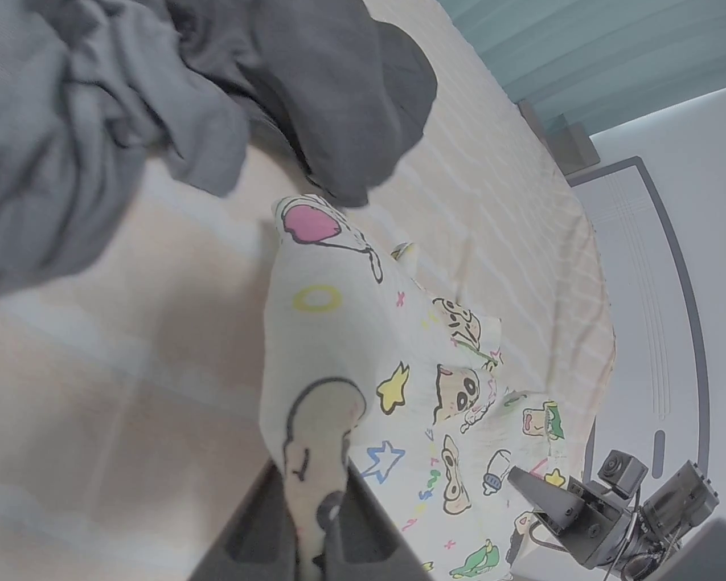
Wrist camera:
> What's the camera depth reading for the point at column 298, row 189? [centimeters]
17.5cm.
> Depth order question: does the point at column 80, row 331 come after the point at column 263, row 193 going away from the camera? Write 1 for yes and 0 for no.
0
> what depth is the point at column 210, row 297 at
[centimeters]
The camera is 12.4cm from the point at column 210, row 297.
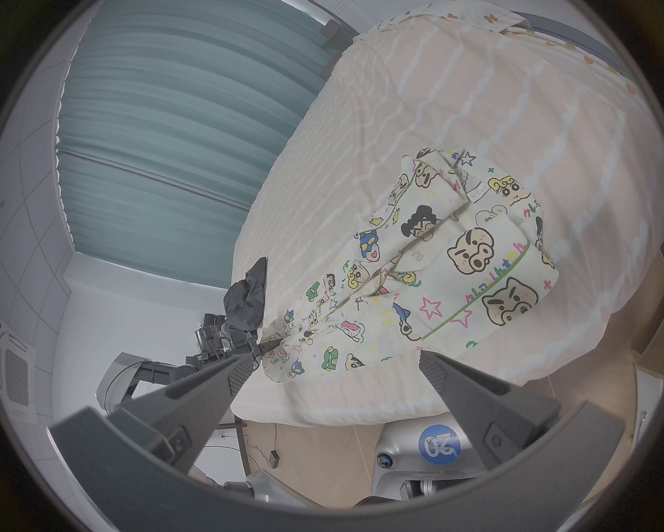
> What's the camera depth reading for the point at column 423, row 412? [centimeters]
18.1cm.
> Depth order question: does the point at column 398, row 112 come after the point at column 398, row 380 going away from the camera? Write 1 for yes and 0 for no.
1
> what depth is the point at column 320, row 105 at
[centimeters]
The camera is 75.5cm from the point at column 320, row 105.
